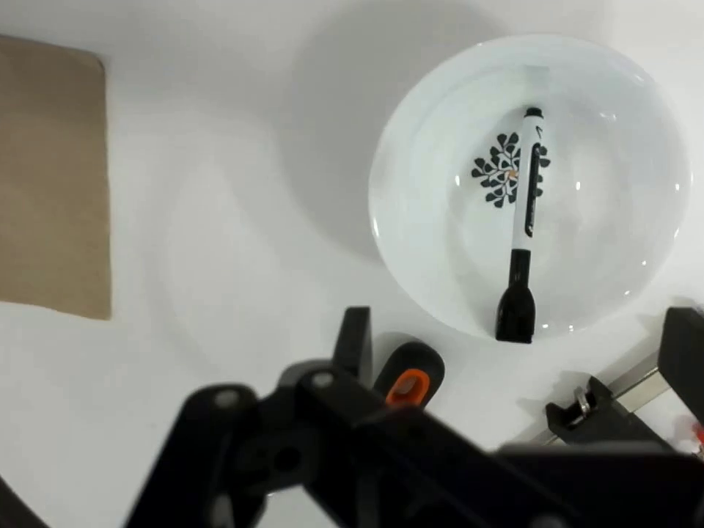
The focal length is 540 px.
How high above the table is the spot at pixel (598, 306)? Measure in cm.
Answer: around 5.1 centimetres
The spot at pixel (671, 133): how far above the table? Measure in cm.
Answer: around 3.9 centimetres
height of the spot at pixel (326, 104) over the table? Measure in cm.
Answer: around 0.0 centimetres
